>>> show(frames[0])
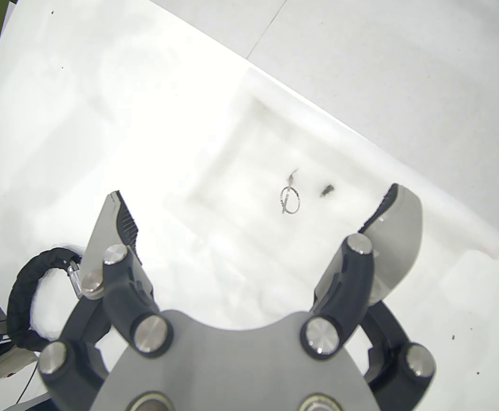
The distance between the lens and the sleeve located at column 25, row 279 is 34.8 centimeters.
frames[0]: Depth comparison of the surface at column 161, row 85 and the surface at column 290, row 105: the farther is the surface at column 161, row 85.
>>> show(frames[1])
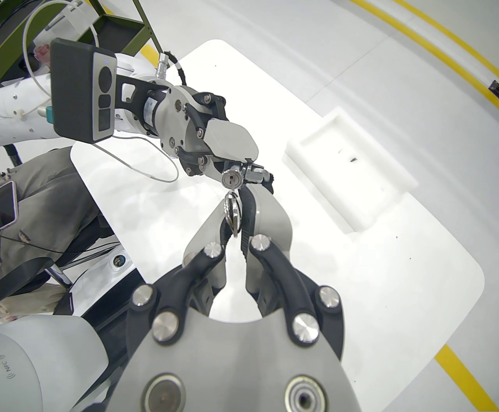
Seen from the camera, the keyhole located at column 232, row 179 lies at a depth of 15.8 centimeters.
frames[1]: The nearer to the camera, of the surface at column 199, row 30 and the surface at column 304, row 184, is the surface at column 304, row 184.
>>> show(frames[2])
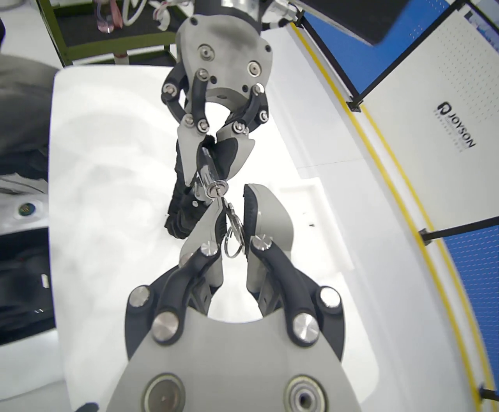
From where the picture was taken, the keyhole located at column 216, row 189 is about 15.1 centimeters away.
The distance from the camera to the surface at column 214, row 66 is 13.5 centimeters.
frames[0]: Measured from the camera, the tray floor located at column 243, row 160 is 23.4 centimeters away.
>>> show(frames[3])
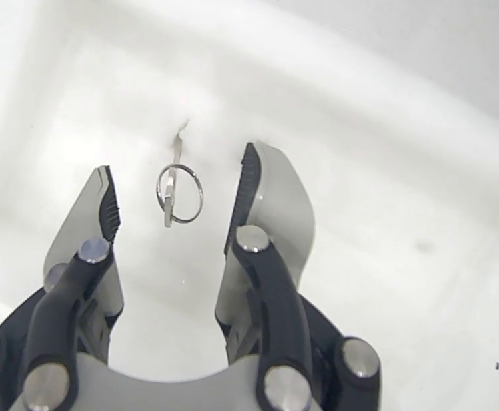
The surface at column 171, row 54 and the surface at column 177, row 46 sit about 0.5 centimeters from each other.
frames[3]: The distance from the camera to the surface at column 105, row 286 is 7.6 centimeters.
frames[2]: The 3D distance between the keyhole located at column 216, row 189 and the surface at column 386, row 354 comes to 170.8 centimeters.
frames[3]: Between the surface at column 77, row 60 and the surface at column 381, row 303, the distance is 19.2 centimeters.
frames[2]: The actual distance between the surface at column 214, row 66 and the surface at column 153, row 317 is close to 15.6 centimeters.
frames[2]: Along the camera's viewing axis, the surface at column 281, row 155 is 56.8 centimeters out.
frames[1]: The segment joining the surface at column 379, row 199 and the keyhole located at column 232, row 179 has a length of 40.7 centimeters.
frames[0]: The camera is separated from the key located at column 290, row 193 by 23.2 centimeters.
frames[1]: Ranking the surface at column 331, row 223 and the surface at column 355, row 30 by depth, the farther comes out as the surface at column 355, row 30.
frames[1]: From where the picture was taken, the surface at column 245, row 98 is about 51.9 centimeters away.
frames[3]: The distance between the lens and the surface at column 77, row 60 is 12.6 centimeters.
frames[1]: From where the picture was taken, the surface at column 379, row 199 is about 41.2 centimeters away.
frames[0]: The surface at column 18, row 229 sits 36.0 centimeters from the camera.
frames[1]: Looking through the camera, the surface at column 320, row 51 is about 132.4 centimeters away.
